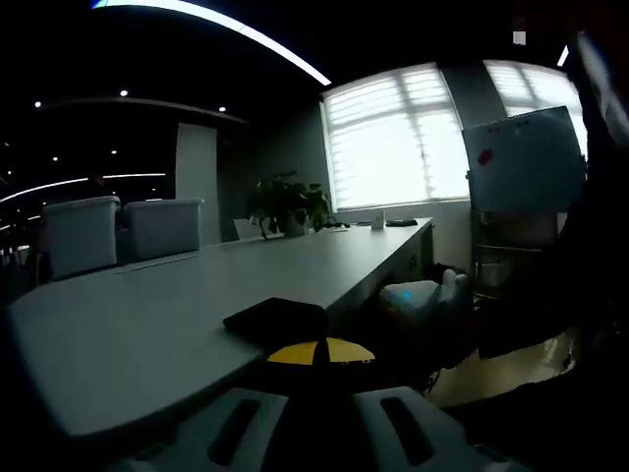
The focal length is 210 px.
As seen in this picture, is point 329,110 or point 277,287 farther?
point 329,110

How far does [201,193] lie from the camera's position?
2.716 meters

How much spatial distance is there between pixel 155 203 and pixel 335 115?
2552mm

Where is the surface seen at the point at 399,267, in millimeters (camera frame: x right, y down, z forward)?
(138, 51, 345)

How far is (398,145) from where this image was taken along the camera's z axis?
208.2cm

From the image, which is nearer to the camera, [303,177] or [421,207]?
[421,207]

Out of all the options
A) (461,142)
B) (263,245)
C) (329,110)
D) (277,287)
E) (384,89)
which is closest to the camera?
(277,287)

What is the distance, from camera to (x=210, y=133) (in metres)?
2.758

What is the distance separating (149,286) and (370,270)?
323 millimetres

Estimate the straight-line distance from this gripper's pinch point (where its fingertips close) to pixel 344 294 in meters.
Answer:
0.047

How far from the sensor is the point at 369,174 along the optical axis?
7.674 ft

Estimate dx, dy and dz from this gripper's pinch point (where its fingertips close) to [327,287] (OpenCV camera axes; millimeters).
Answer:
(9, -5, 65)

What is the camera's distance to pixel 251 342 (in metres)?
0.103

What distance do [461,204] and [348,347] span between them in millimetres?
2231

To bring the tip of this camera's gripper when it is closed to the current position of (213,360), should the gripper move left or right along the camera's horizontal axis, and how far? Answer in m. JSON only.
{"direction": "left", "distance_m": 0.053}

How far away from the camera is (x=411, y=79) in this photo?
1.814 meters

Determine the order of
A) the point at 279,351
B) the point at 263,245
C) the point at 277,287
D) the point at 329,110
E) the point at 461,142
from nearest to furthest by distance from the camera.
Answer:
the point at 279,351, the point at 277,287, the point at 263,245, the point at 461,142, the point at 329,110

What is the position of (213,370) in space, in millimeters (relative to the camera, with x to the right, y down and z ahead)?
(-51, 63, 75)

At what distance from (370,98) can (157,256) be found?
2.729 meters

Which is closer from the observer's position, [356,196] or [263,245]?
[263,245]

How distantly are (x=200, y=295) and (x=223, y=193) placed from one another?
3.771m

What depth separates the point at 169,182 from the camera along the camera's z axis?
2.417 m

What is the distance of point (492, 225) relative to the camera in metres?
1.080

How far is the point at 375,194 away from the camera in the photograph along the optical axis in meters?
2.330

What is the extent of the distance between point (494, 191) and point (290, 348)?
1.466m

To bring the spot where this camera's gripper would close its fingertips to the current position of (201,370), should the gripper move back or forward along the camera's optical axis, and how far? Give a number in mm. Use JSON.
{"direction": "back", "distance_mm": 51}

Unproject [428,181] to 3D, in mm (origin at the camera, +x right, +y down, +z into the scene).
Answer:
(1159, -618, 1954)
